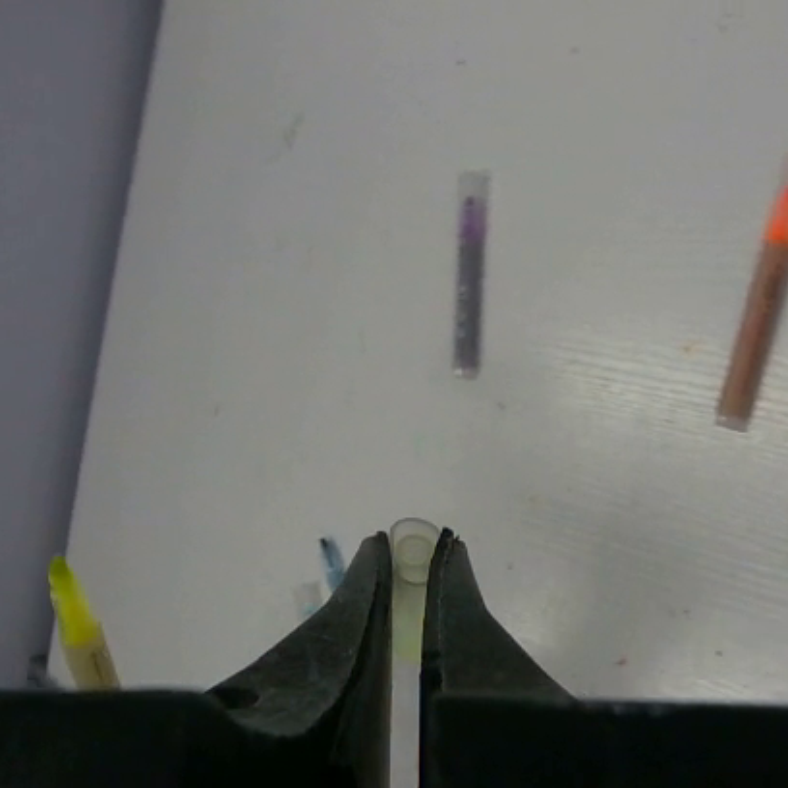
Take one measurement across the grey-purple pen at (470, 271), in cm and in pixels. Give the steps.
Real span ≈ 12.2 cm
Endpoints: (466, 377), (474, 173)
Apparent span = √((474 - 466)² + (377 - 173)²) = 204 px
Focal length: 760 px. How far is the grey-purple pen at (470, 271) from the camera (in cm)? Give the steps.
Distance from the camera = focal length · real span / apparent span = 760 · 12.2 / 204 = 45.5 cm
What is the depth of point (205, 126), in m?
0.651
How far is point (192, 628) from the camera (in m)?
0.602
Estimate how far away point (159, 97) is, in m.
0.712
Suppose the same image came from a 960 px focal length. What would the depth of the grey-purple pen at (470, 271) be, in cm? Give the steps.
Distance from the camera = focal length · real span / apparent span = 960 · 12.2 / 204 = 57.4 cm
